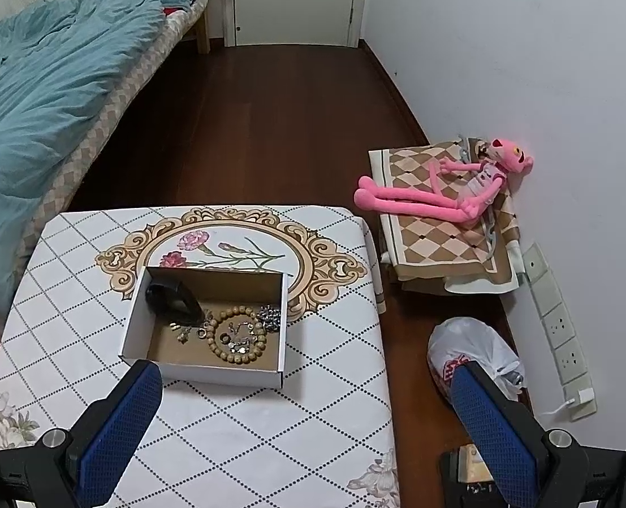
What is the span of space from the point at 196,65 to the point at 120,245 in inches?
73.58

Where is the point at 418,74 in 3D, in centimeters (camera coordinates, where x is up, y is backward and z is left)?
(80.7, -137.2, -47.7)

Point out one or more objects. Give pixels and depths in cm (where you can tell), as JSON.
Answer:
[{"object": "white plastic bag", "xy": [473, 352], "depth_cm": 74.1}, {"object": "floor", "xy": [418, 416], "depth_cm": 78.2}, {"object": "wall", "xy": [610, 68]}, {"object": "pink plush toy", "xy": [466, 211], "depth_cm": 75.9}]

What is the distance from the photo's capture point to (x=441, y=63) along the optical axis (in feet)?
3.752

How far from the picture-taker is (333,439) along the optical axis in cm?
35.5

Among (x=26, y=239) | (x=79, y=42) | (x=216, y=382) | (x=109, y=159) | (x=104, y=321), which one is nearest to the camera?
(x=216, y=382)

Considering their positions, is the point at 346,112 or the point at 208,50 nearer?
the point at 346,112

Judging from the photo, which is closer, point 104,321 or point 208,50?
point 104,321

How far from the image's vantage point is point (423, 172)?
0.975 metres

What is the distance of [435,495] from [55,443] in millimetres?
881

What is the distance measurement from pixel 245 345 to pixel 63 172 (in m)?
0.567

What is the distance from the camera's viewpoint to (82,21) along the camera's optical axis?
105.3 cm

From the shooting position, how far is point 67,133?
57.6 centimetres

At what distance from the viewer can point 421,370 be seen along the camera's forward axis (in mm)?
856

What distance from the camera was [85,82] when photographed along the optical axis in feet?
2.120

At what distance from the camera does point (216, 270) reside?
39.8cm

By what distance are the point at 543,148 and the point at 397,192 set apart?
41.1cm

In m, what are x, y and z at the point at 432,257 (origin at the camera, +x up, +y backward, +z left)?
(-0.009, -0.811, -0.290)
